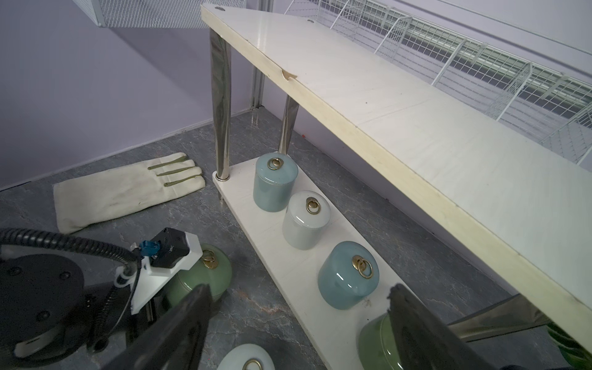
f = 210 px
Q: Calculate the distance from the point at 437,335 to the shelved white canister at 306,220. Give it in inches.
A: around 10.7 inches
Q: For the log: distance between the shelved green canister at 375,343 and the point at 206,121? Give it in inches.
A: around 27.7 inches
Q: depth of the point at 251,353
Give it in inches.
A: around 10.1 inches
